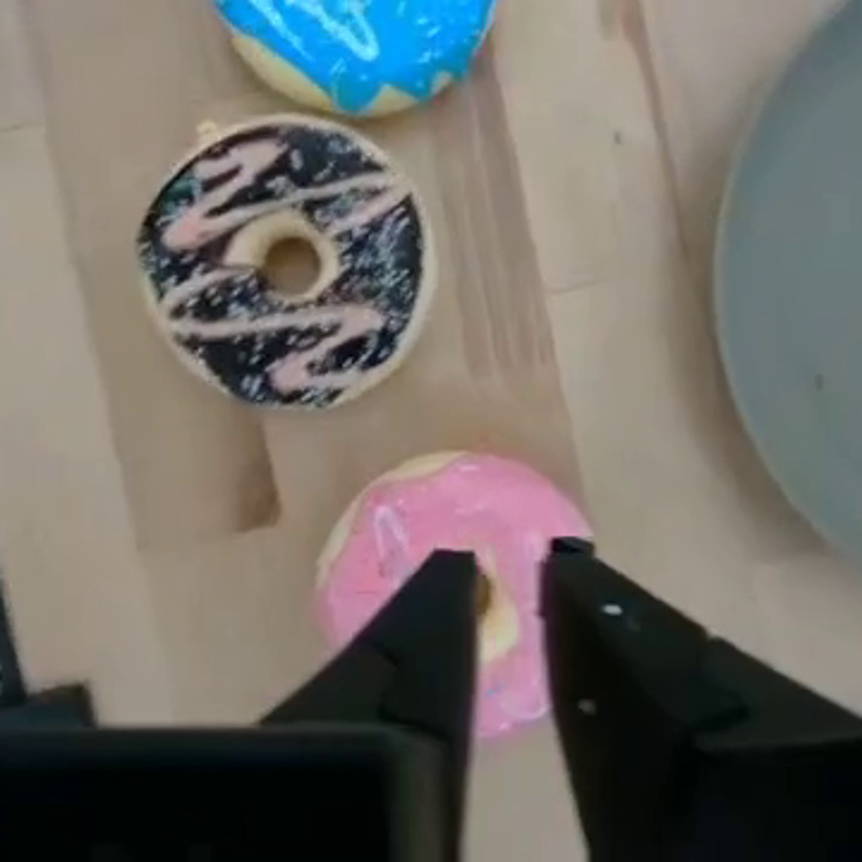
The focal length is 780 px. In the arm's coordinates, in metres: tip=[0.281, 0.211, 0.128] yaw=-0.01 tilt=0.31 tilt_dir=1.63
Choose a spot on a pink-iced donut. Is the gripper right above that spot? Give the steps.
Pink-iced donut: at (463, 501)
Where the gripper would land: (479, 482)
Offset right in the picture: about -0.005 m
Offset up in the picture: about -0.005 m
Picture right, in the arm's axes = (cos(yaw), sin(yaw)) = (cos(-0.01), sin(-0.01)) = (1.000, -0.010)
Picture up, in the arm's axes = (-sin(yaw), cos(yaw)) = (0.010, 1.000)
Move = offset right * picture right + offset up * picture up = -0.005 * (1.000, -0.010) + (-0.005) * (0.010, 1.000) = (-0.005, -0.005) m
Goal = tip + move = (0.281, 0.211) + (-0.005, -0.005) = (0.276, 0.206) m
Distance to move = sqrt((-0.005)^2 + (-0.005)^2) = 0.007 m
Lined up (within 0.02 m)? 0.007 < 0.02, so yes
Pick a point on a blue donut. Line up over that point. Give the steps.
Blue donut: at (377, 49)
Where the gripper would land: (479, 482)
Offset right in the picture: about -0.029 m
Offset up in the picture: about 0.118 m
Picture right, in the arm's axes = (cos(yaw), sin(yaw)) = (cos(-0.01), sin(-0.01)) = (1.000, -0.010)
Picture up, in the arm's axes = (-sin(yaw), cos(yaw)) = (0.010, 1.000)
Move = offset right * picture right + offset up * picture up = -0.029 * (1.000, -0.010) + 0.118 * (0.010, 1.000) = (-0.028, 0.118) m
Goal = tip + move = (0.281, 0.211) + (-0.028, 0.118) = (0.253, 0.329) m
Distance to move = sqrt((-0.028)^2 + 0.118^2) = 0.121 m
Already lined up (within 0.02 m)? 0.121 >= 0.02, so no
